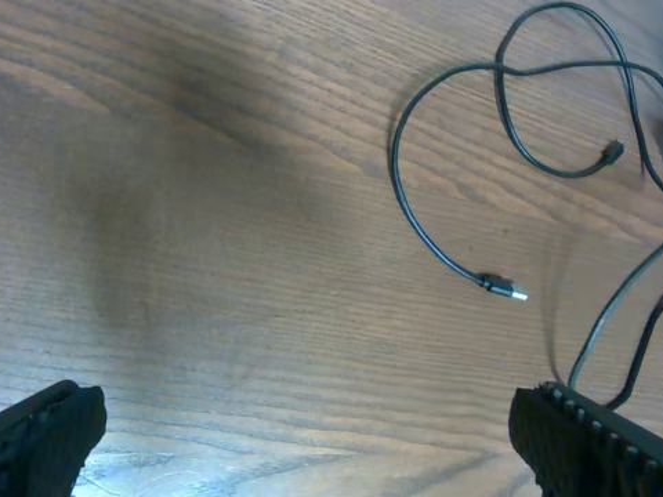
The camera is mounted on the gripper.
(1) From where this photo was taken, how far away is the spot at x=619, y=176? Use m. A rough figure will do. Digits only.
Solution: 0.42
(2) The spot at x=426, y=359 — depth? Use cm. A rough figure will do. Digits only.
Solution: 31
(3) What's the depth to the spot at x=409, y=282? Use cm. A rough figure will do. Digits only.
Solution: 31
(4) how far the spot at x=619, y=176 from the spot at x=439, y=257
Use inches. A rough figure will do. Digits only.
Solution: 9
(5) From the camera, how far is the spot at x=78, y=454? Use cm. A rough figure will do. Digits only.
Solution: 9
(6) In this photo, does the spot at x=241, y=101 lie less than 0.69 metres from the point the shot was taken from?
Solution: yes
